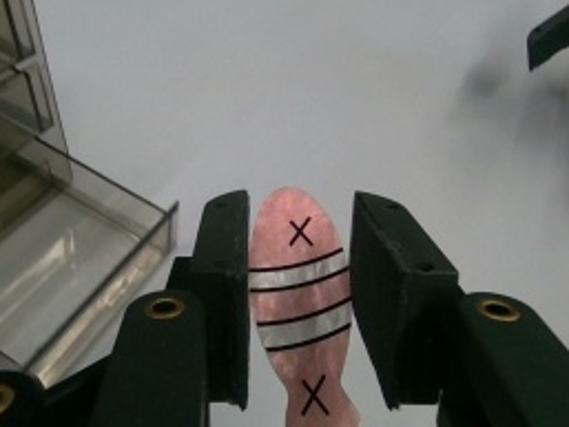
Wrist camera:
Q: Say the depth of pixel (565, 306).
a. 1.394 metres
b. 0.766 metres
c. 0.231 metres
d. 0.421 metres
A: c
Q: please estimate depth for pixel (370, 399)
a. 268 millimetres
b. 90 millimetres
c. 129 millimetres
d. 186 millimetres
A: d
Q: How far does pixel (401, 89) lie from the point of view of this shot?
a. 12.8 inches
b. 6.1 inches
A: a
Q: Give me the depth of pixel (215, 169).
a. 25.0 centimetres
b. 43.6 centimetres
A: a
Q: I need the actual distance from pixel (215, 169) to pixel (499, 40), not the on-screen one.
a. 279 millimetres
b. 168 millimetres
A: a
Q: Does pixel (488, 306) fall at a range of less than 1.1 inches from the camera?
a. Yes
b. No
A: b
